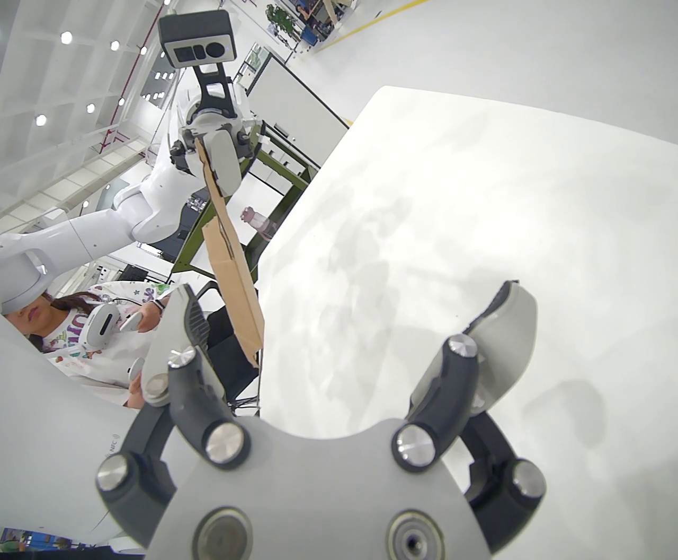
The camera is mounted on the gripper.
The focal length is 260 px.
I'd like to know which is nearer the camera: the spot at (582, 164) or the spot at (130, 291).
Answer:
The spot at (582, 164).
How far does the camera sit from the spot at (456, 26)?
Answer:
1613 millimeters.
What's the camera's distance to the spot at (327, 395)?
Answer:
338 millimeters.
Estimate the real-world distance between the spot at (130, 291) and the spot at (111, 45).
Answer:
5900 millimeters.
